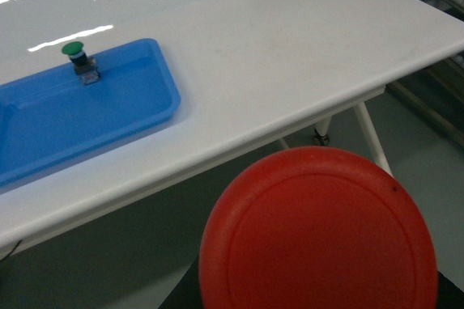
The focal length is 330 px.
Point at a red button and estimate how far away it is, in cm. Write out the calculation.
Pixel: (317, 234)
Opposite edges: (205, 227), (427, 227)
Span in pixels = 427 − 205 = 222 px
True span ≈ 5.1 cm
Depth = focal length × true span / span in pixels = 330 × 5.1 / 222 = 7.6 cm
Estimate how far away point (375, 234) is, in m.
0.072
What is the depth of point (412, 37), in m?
0.623
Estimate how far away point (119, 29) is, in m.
0.770
